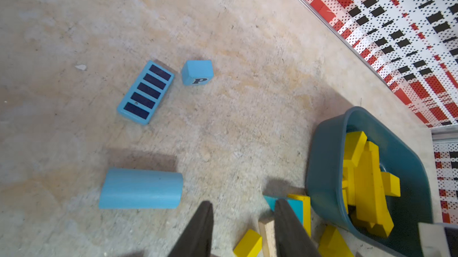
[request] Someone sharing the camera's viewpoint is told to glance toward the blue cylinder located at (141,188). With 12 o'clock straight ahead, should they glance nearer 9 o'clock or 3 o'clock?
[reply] 9 o'clock
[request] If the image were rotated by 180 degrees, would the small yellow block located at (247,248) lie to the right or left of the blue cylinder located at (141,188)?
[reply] left
